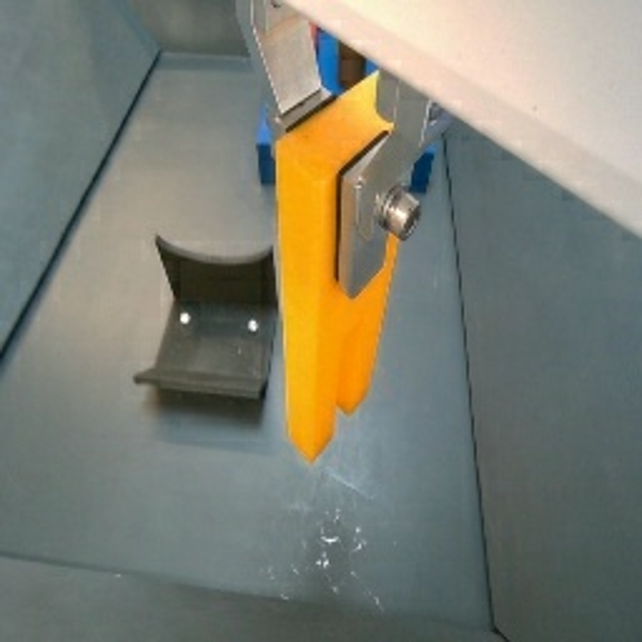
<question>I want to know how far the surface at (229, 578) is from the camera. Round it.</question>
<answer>Looks like 13 inches.</answer>
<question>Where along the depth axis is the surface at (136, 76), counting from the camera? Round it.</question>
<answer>Somewhere near 25 inches.</answer>
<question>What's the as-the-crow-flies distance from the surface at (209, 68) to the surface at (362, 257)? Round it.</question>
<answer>Straight line: 26 inches.</answer>
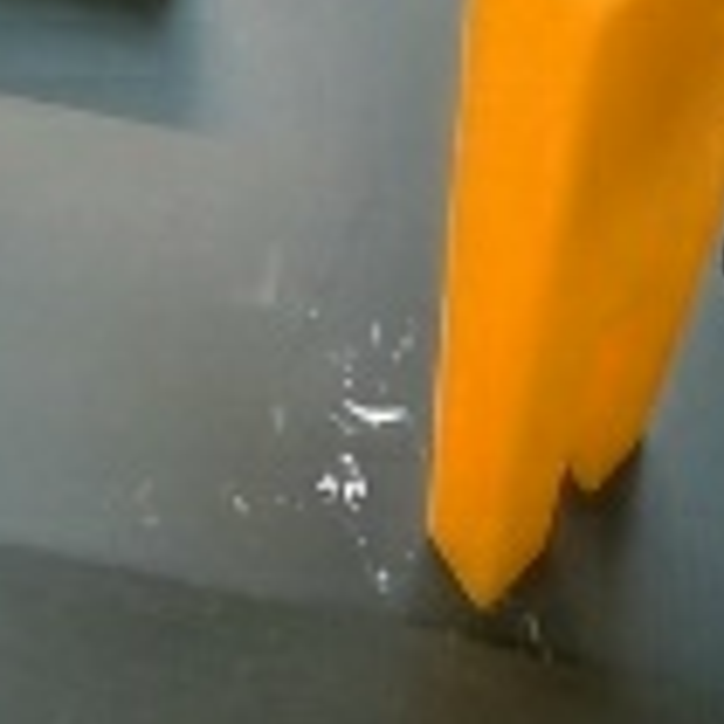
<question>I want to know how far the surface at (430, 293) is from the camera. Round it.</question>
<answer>Looks like 11 inches.</answer>
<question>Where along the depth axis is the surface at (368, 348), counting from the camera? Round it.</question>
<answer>Somewhere near 10 inches.</answer>
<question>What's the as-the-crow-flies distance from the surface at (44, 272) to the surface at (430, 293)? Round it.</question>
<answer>Straight line: 4 inches.</answer>
